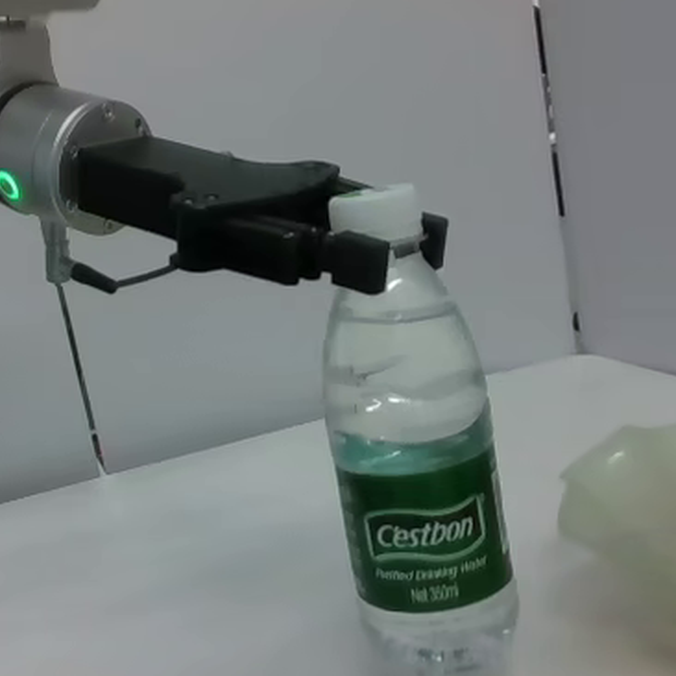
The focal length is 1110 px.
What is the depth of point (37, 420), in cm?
86.7
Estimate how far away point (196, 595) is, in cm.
59.9
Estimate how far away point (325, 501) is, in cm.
70.5
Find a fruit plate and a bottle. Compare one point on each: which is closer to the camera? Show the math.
Fruit plate: pixel (654, 503), depth ≈ 52.3 cm
Bottle: pixel (403, 375), depth ≈ 40.7 cm
Depths: 40.7 < 52.3
Closer: bottle
